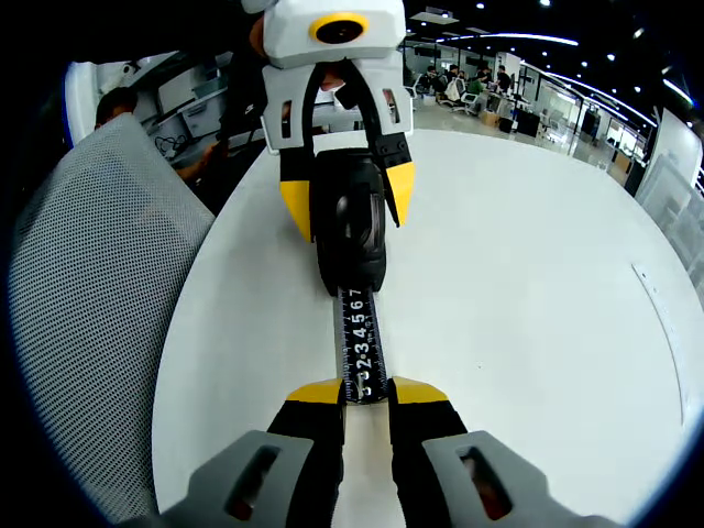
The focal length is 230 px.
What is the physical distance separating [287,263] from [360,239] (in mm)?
87

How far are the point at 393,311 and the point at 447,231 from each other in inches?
4.08

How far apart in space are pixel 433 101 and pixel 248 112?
458.5 centimetres

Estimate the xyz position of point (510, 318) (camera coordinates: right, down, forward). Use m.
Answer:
(0.112, 0.036, 0.146)

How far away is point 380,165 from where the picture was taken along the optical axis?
14.9 cm

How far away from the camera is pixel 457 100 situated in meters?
3.461

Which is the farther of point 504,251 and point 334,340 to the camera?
point 504,251

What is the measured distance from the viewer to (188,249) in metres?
0.221

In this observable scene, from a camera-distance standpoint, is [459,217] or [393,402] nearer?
[393,402]

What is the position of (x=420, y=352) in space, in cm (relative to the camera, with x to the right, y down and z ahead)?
(3.7, 5.1, 13.7)

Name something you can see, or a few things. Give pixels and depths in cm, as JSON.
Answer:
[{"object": "blade", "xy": [359, 329], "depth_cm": 13.6}]

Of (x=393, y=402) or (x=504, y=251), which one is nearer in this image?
(x=393, y=402)

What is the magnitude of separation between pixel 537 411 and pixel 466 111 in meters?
5.139

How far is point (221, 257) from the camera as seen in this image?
8.00 inches

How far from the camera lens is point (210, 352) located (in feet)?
0.455

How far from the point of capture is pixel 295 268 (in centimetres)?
18.8

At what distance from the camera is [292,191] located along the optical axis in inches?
5.79

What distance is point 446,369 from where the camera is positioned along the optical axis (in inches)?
5.05
